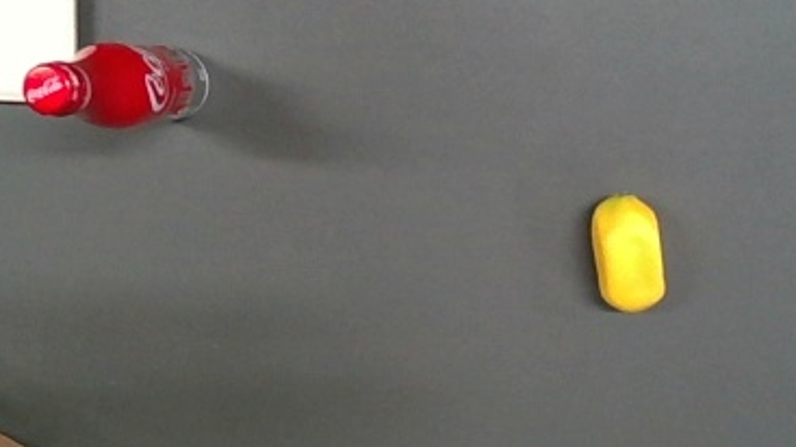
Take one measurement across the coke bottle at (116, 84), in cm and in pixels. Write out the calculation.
Real span ≈ 4.9 cm
Opposite edges: (116, 44), (116, 129)
Span in pixels = 129 − 44 = 85 px
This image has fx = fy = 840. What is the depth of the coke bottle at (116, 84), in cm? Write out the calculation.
Distance from the camera = focal length × real span / span in pixels = 840 × 4.9 / 85 = 48.4 cm
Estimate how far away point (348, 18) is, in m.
0.594
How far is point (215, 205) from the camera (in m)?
0.617
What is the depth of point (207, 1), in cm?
59.7
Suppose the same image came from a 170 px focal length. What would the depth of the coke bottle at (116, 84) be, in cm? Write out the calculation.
Distance from the camera = focal length × real span / span in pixels = 170 × 4.9 / 85 = 9.8 cm
